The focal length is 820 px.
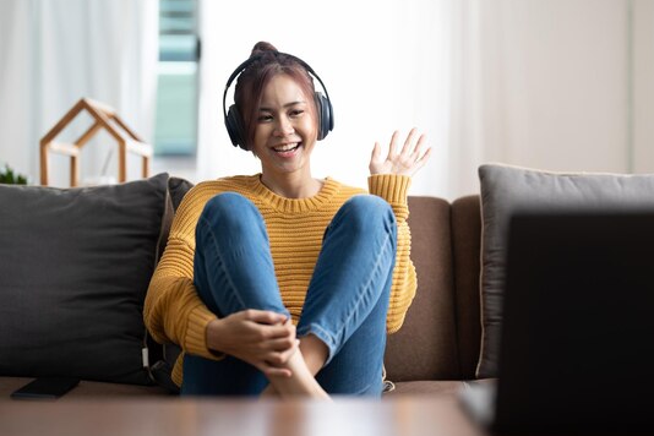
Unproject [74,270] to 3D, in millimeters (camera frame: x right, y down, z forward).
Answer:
(-549, 113, 1782)

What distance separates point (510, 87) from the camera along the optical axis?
381 centimetres

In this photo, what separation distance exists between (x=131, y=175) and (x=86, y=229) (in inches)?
81.0

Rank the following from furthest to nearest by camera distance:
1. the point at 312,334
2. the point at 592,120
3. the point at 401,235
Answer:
the point at 592,120 > the point at 401,235 > the point at 312,334

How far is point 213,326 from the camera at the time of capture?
121 centimetres

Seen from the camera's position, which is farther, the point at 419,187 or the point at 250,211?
the point at 419,187

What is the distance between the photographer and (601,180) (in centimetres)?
190

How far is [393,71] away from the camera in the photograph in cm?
384

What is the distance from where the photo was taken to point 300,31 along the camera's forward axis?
12.6 ft

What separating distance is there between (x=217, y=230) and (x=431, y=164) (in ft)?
8.58

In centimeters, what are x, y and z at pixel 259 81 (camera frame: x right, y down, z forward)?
(-14, -29, 173)

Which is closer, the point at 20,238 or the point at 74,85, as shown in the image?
the point at 20,238

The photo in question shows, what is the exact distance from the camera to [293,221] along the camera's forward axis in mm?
1691

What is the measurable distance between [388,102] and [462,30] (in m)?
0.48

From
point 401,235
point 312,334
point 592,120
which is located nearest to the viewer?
point 312,334

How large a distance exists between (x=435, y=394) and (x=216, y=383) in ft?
1.64

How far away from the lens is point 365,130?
3.81 metres

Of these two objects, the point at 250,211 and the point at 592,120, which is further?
the point at 592,120

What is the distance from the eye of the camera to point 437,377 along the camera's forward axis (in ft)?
6.03

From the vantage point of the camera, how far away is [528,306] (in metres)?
0.50

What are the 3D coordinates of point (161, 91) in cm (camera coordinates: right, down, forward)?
(-81, -62, 402)

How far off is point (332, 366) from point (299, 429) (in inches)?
30.9

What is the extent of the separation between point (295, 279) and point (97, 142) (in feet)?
8.31
